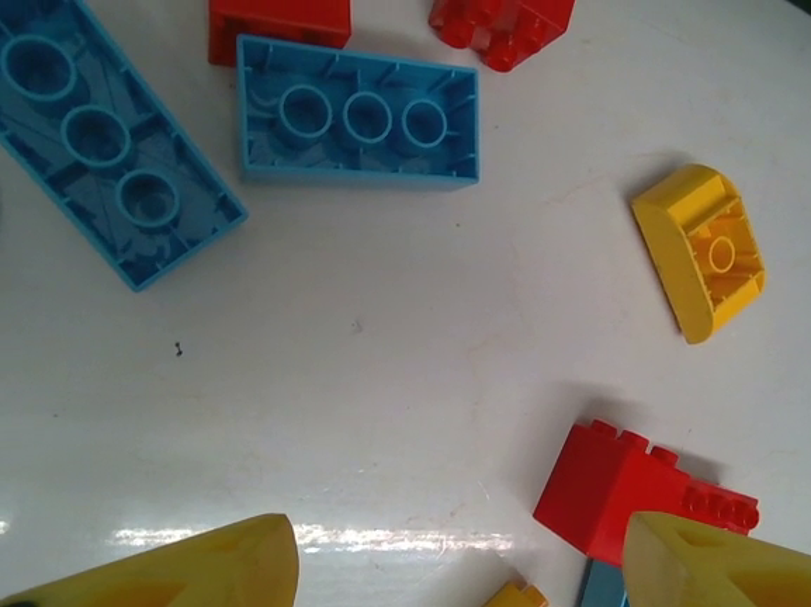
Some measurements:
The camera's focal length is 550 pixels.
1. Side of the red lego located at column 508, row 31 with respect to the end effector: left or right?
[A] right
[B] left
A
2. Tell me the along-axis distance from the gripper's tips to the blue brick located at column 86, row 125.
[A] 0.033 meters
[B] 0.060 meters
B
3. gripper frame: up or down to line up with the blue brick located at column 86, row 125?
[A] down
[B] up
B
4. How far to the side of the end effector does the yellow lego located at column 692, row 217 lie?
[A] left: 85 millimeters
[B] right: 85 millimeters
B
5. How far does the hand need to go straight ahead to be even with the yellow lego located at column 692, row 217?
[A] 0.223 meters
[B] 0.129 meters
B
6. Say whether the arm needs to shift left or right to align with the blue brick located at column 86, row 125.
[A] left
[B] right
A
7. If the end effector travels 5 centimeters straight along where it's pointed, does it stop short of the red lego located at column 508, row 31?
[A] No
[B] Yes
B
